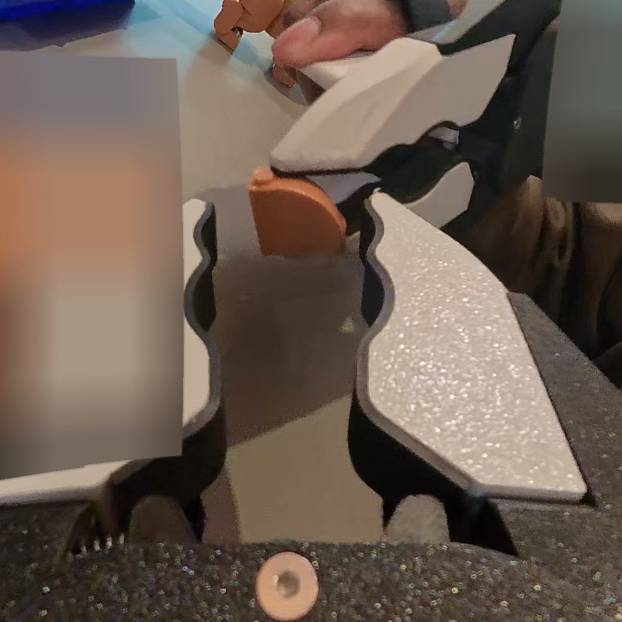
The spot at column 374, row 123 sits 131 millimeters from the camera.
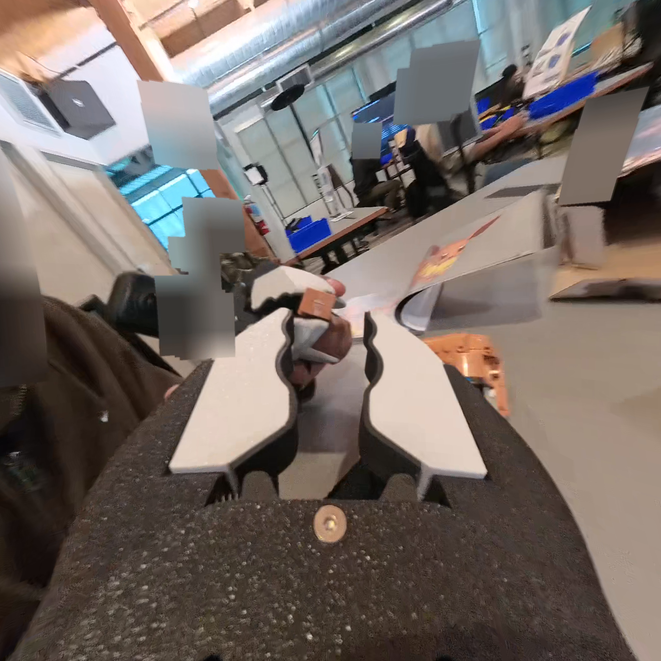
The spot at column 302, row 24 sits 3641 millimeters from the camera.
